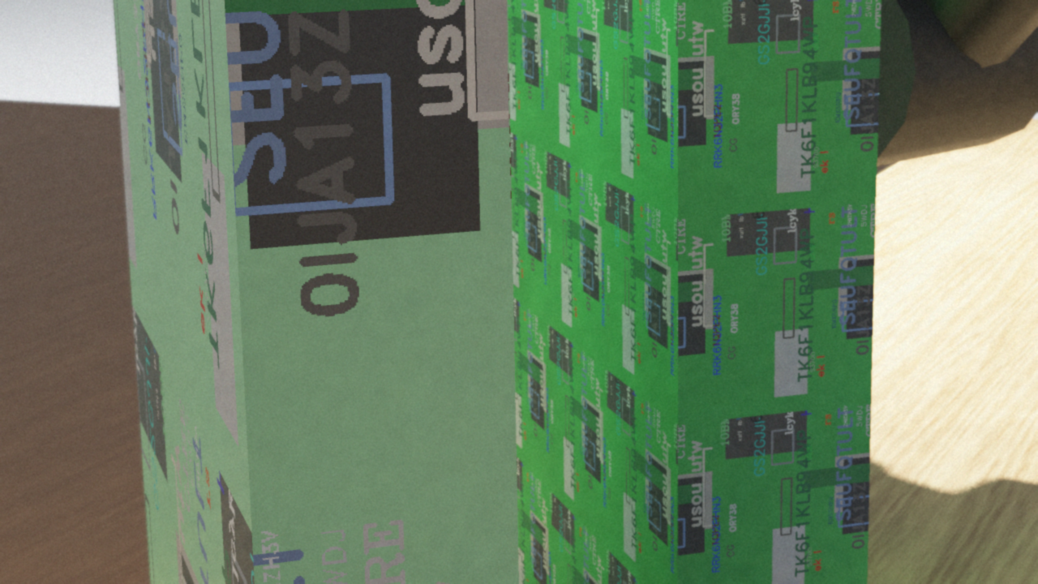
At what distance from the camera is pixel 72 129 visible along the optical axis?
589.6cm

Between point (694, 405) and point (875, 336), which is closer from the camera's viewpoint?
point (694, 405)

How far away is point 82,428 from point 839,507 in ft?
8.663

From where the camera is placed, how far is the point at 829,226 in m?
0.511

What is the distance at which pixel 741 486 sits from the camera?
0.520 m

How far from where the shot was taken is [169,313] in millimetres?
483

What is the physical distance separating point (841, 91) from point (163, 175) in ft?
0.545

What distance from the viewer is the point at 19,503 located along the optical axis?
273.7 cm

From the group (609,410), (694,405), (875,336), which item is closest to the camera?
(694,405)

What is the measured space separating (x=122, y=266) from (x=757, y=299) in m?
3.724

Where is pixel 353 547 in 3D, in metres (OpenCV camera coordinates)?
(-0.032, 0.049, 0.394)

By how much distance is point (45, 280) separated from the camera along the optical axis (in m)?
4.024

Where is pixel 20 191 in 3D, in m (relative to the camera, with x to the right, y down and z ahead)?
(-1.211, -0.245, 4.964)

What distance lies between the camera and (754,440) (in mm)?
518

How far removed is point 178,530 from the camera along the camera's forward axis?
1.655 feet

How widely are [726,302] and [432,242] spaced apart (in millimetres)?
140

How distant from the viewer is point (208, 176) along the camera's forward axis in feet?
1.318

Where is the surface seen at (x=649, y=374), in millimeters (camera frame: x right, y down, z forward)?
(34, 21, 527)

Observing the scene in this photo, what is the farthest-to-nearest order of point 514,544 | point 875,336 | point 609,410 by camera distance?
point 875,336 > point 609,410 > point 514,544

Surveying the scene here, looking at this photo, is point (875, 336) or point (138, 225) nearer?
point (138, 225)

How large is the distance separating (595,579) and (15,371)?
2.922 metres

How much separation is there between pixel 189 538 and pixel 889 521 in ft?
1.051
